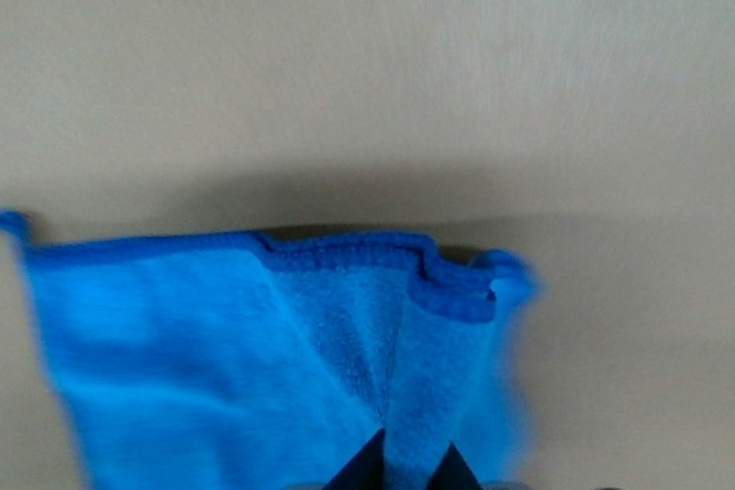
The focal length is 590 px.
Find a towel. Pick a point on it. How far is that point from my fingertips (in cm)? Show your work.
Where the fingertips would meet: at (412, 457), depth ≈ 16.4 cm
Towel: at (223, 366), depth ≈ 19.2 cm
Ahead = object depth - fingertip depth = 19.2 - 16.4 = 2.8 cm
Right of the fingertips ≈ -6.4 cm
Down from the fingertips ≈ -2.0 cm
Total distance = √(ahead² + right² + down²) = √(2.8² + (-6.4)² + (-2.0)²) = 7.3 cm
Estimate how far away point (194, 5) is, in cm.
17.8
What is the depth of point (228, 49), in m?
0.182
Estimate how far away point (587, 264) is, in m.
0.197
